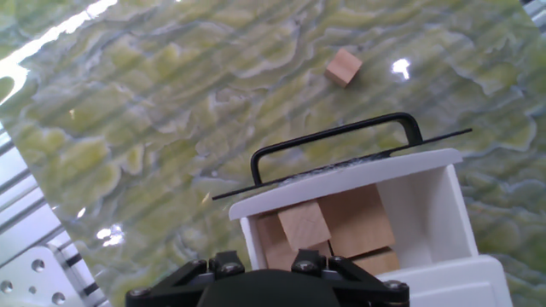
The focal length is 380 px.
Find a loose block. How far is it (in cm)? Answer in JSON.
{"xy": [343, 66], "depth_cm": 43.7}
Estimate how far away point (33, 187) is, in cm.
47.0
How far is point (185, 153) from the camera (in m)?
0.467
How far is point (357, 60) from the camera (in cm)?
43.6
